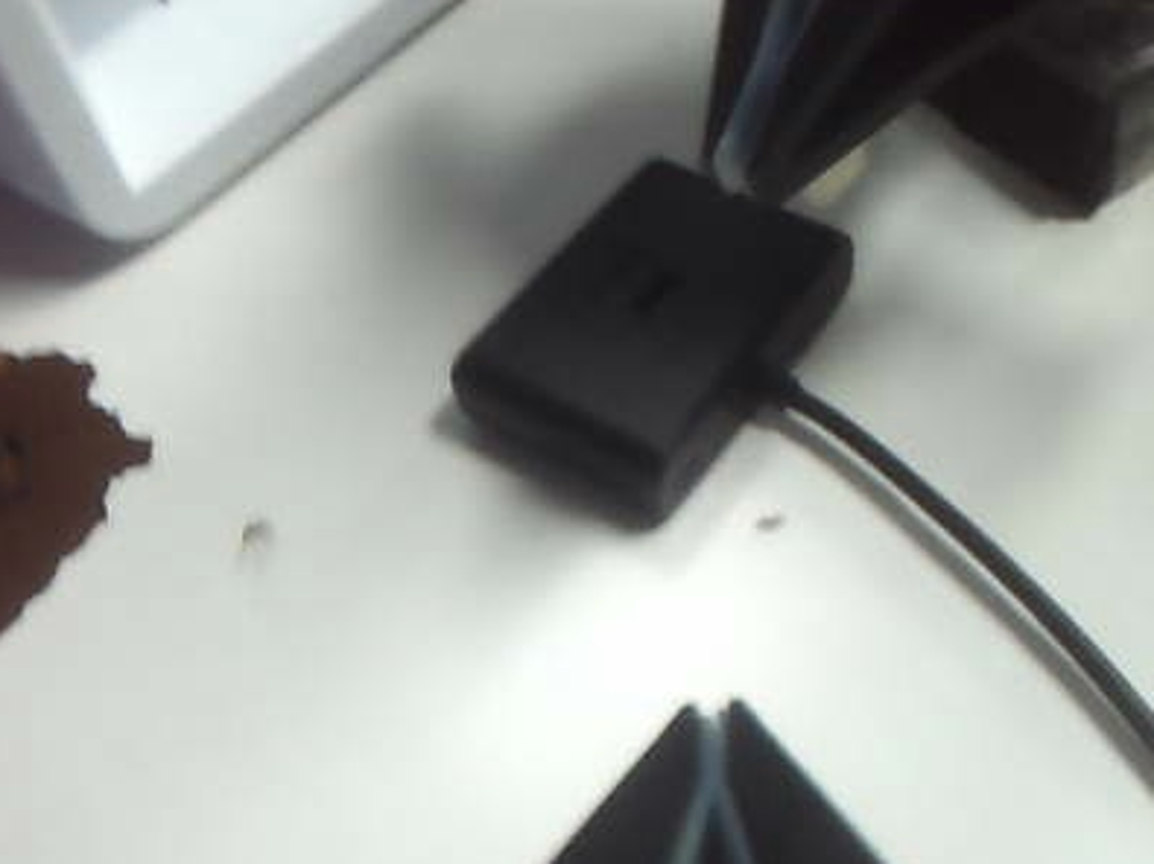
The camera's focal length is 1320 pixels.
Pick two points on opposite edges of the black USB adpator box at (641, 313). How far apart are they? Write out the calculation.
Actual size ~ 5.2 cm
Opposite edges: (563, 249), (755, 407)
Apparent size = sqrt((755 - 563)**2 + (407 - 249)**2) = 249 px
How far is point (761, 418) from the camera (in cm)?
26.6
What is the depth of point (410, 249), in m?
0.306
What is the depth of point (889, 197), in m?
0.300
